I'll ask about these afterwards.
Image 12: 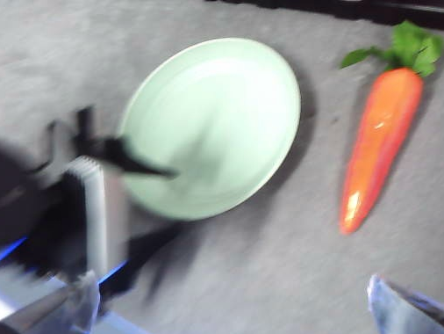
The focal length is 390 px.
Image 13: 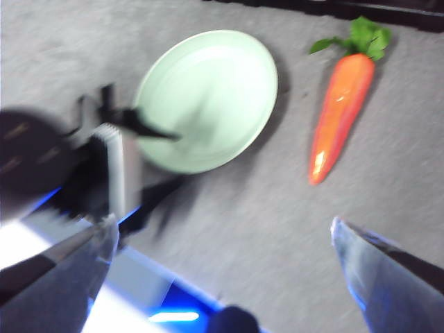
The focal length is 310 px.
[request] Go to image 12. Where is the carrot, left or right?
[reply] right
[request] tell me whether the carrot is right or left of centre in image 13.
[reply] right
